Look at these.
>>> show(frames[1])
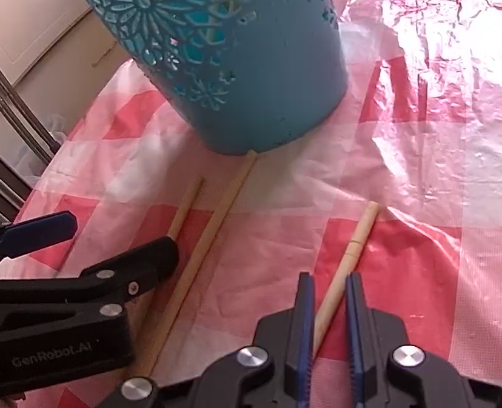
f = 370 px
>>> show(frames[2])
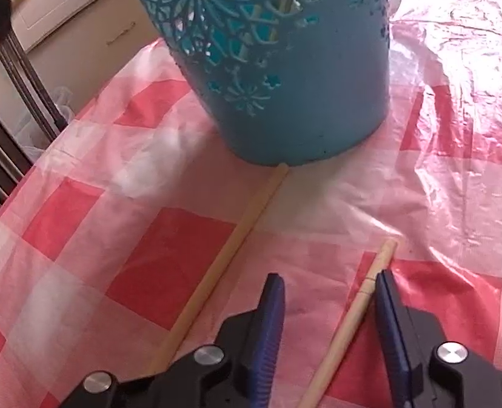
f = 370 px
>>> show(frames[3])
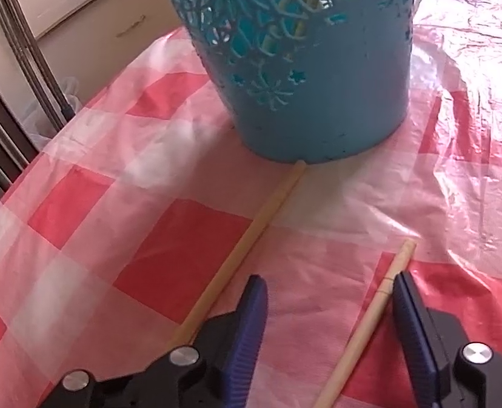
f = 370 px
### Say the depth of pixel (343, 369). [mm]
108 mm

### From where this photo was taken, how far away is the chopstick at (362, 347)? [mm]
111 mm

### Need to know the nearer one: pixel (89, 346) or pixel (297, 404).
pixel (297, 404)

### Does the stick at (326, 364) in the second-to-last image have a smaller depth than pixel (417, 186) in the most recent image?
yes

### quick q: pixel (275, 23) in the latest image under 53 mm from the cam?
no

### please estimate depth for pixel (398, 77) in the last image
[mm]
153 mm

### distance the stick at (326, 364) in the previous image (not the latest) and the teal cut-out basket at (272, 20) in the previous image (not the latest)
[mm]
119 mm

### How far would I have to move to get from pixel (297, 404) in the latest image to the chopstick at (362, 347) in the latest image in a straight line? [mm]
29 mm

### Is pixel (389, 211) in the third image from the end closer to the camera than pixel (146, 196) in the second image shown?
yes

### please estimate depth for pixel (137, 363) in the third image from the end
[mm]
149 mm

